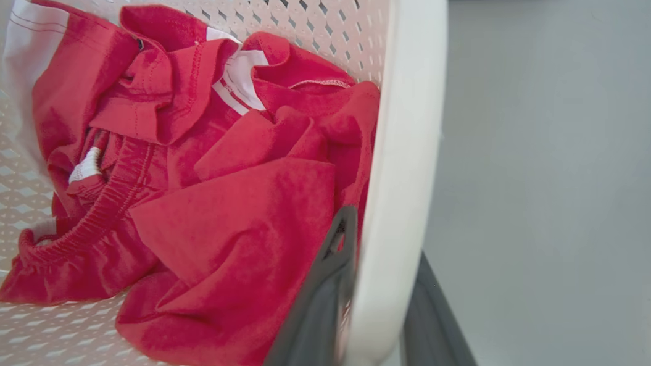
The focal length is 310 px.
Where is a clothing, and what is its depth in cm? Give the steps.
Pixel: (205, 135)
Endpoints: (154, 357), (199, 21)
Span in the image = sqrt((199 - 154)^2 + (357 - 21)^2) = 339 px
True span: about 19.3 cm
Distance from the camera = focal length * true span / span in the image = 310 * 19.3 / 339 = 17.6 cm
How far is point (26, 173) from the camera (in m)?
0.195
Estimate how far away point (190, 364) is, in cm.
15.7
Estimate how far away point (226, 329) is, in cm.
16.0
